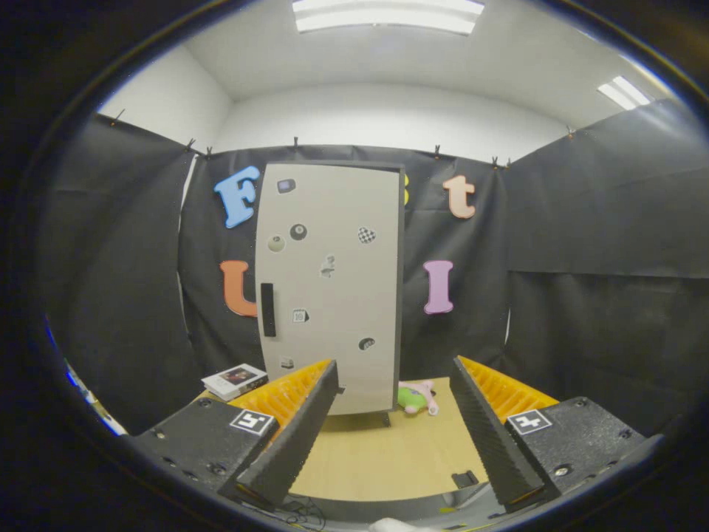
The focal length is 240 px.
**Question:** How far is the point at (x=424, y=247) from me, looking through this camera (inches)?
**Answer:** approx. 46.0 inches

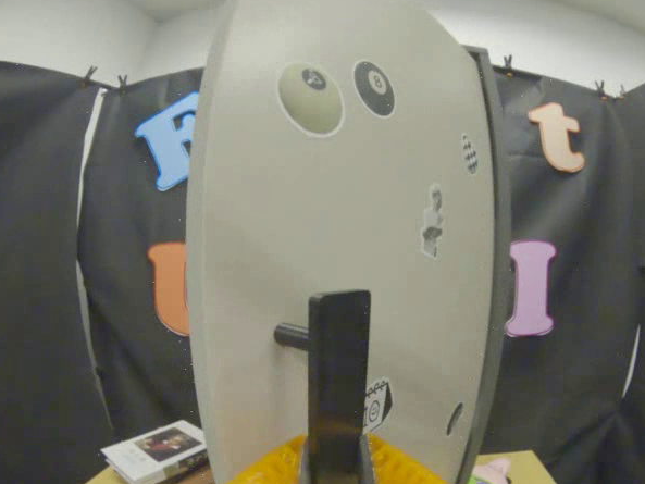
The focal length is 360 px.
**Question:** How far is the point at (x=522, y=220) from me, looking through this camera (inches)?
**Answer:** approx. 9.8 inches

